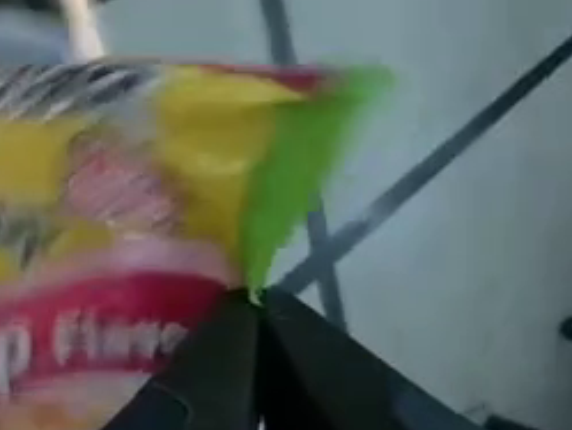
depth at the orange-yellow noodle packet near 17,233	11 cm
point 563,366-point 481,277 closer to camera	point 481,277
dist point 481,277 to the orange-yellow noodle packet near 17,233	244 cm
